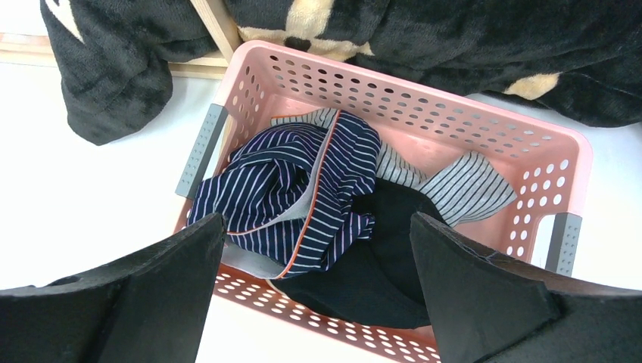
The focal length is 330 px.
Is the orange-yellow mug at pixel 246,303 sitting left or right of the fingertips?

This photo doesn't show any orange-yellow mug.

